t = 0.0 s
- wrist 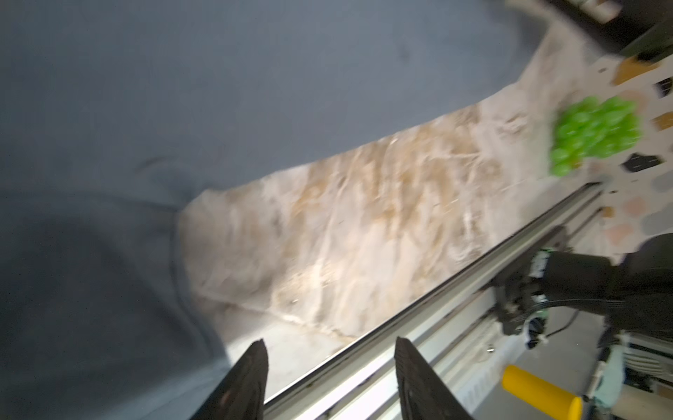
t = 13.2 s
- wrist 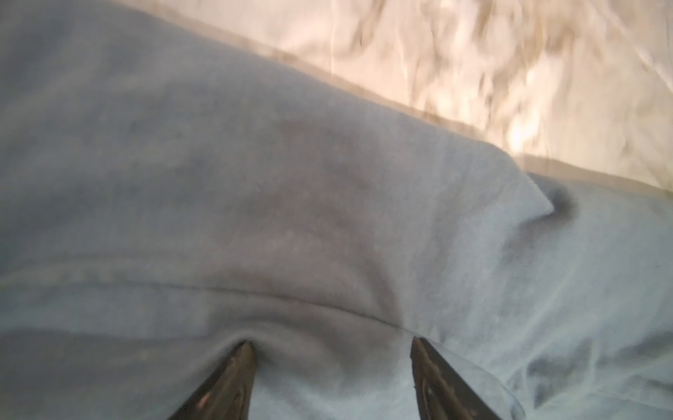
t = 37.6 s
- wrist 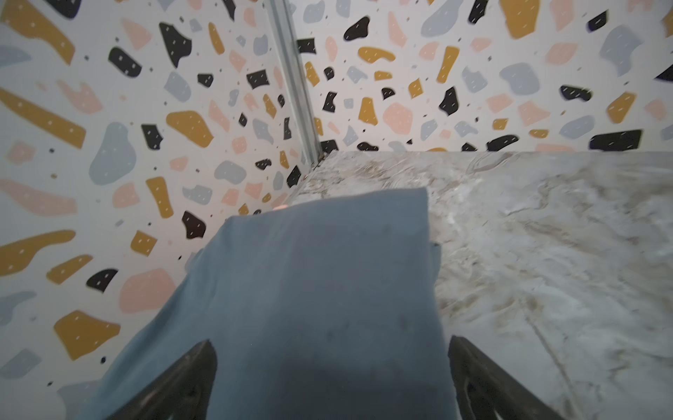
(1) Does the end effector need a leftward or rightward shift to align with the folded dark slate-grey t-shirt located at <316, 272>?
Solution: Left
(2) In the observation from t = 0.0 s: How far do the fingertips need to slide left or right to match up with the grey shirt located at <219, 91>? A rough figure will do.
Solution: Left: 6cm
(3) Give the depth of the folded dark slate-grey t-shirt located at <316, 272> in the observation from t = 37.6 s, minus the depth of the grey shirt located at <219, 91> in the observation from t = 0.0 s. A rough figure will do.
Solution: 6cm
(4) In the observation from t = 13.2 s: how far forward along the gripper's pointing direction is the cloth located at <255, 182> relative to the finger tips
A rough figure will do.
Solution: Roughly 3cm
